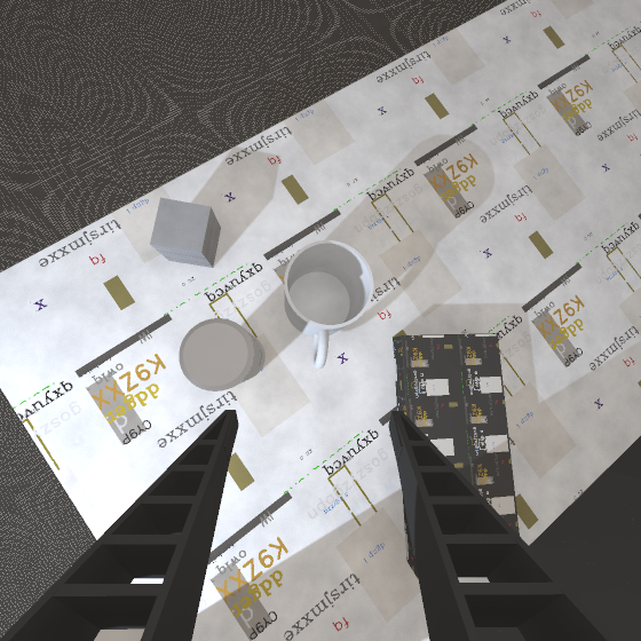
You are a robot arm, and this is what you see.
Find the distance between the can seen at x=220, y=355 and the camera. Answer in centimeters. Digits only.
Answer: 21.7
Need depth of the mug seen at x=326, y=292 from the camera. Answer in centimeters. Digits only.
Answer: 36.6
How much further away from here is point x=21, y=493 than the box seen at x=459, y=411? Answer in centimeters. Digits only.
Answer: 54.3
